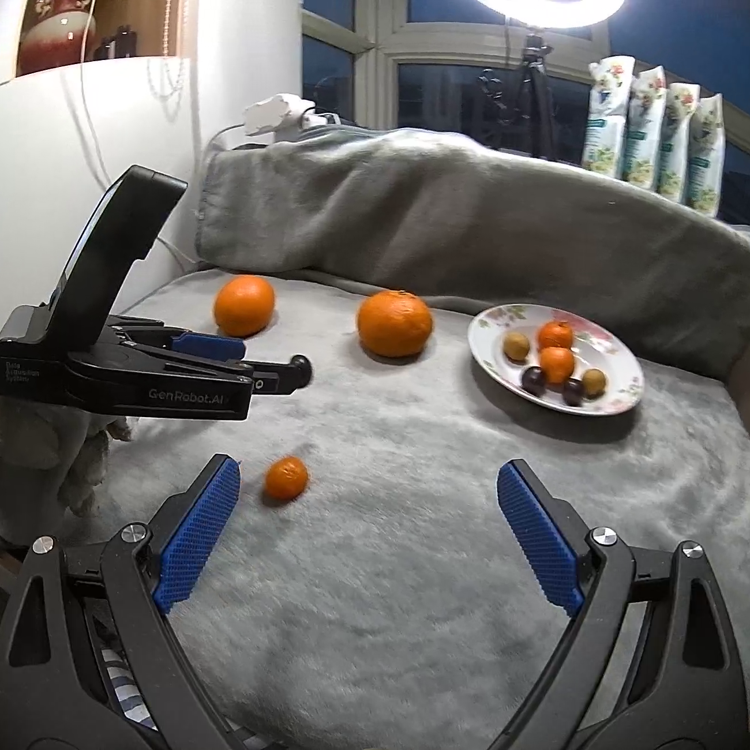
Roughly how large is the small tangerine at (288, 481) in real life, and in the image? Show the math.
Real span ≈ 2.4 cm
Edges: (273, 464), (299, 494)
Span in the image = √((299 - 273)² + (494 - 464)²) = 40 px
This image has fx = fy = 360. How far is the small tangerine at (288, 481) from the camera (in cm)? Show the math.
Distance from the camera = focal length × real span / span in the image = 360 × 2.4 / 40 = 21.6 cm
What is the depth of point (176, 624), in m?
0.130
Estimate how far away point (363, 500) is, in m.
0.206
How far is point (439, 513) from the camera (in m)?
0.197
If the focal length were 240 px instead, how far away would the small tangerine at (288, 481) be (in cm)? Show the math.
Distance from the camera = focal length × real span / span in the image = 240 × 2.4 / 40 = 14.4 cm
